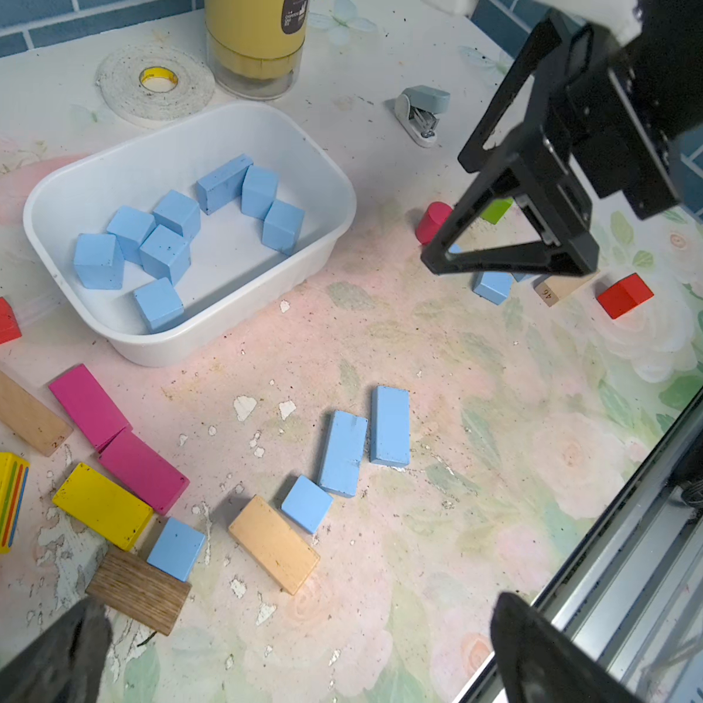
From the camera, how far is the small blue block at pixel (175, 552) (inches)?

10.3 in

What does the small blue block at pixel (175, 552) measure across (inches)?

1.1 in

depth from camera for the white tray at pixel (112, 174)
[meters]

0.316 m

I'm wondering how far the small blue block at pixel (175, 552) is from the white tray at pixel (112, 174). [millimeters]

275 mm

